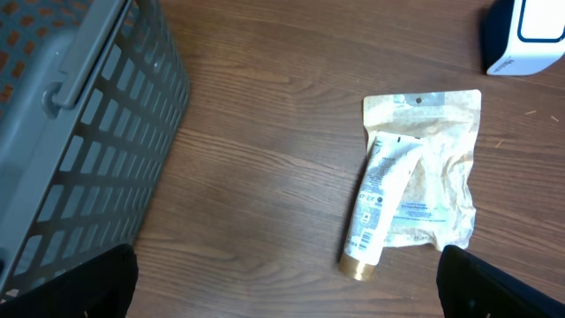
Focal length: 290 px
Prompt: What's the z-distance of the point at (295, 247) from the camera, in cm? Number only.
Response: 42.5

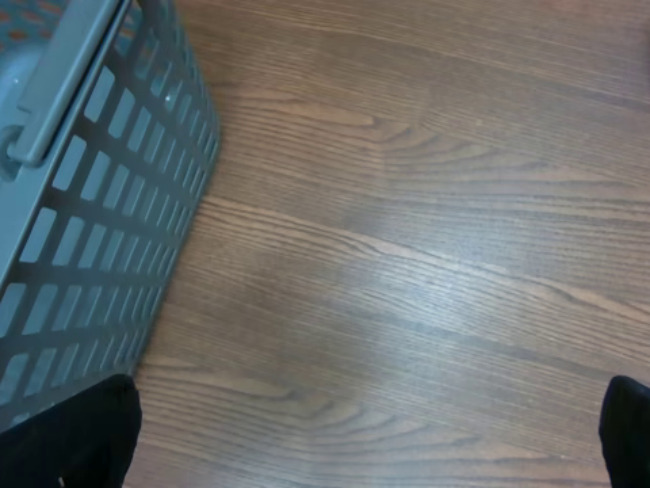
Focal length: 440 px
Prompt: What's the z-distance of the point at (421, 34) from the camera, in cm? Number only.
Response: 46.8

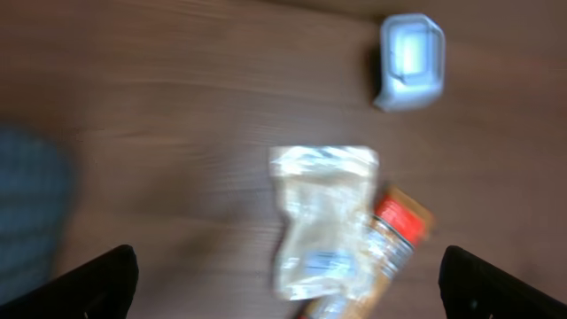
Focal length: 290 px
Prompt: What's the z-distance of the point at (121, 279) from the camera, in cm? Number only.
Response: 8.6

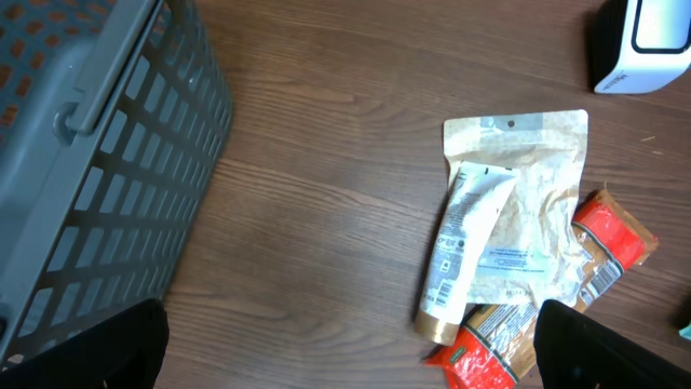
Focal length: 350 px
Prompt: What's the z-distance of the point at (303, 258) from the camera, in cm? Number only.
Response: 43.1

